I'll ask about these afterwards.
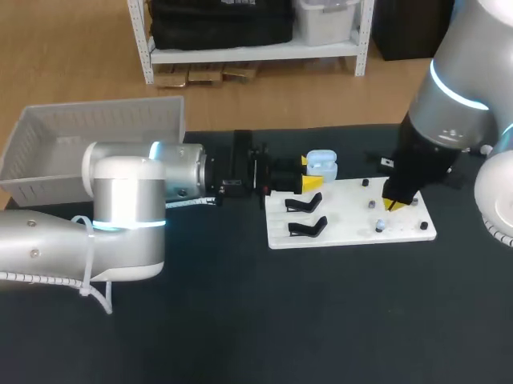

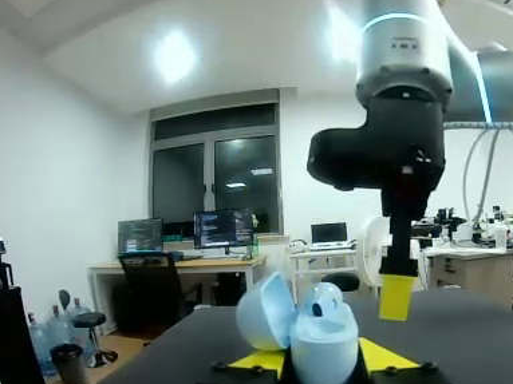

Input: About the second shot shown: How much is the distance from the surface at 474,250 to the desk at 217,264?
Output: Close to 1.68 metres.
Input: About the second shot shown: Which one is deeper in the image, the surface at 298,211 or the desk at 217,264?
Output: Farther: the surface at 298,211
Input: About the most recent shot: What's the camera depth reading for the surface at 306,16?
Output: It's 1.84 metres away.
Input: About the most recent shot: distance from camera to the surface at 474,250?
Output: It's about 1.16 metres away.
